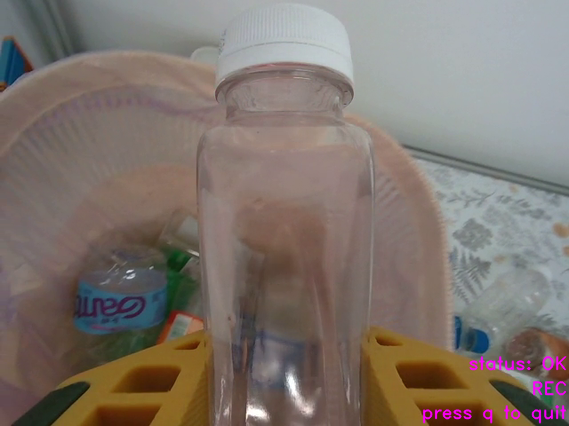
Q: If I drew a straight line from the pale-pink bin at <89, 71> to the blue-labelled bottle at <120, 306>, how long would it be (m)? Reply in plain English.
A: ~0.179 metres
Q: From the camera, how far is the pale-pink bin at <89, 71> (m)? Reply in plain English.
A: About 0.193 metres.
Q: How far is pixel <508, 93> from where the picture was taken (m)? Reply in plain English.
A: I'd say 0.527 metres.
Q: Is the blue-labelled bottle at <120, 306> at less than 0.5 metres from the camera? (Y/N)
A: Y
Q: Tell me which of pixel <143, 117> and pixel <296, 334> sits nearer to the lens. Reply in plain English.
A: Pretty sure it's pixel <296, 334>.
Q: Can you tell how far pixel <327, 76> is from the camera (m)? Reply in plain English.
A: Looks like 0.083 metres.
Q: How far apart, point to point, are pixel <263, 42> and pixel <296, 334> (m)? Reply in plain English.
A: It's about 0.065 metres.
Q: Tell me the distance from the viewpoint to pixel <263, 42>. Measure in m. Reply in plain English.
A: Around 0.080 metres.
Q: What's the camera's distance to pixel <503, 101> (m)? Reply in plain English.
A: Close to 0.541 metres.
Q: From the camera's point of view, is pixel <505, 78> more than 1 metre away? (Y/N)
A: N
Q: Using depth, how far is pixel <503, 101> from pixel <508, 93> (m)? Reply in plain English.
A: I'd say 0.016 metres.
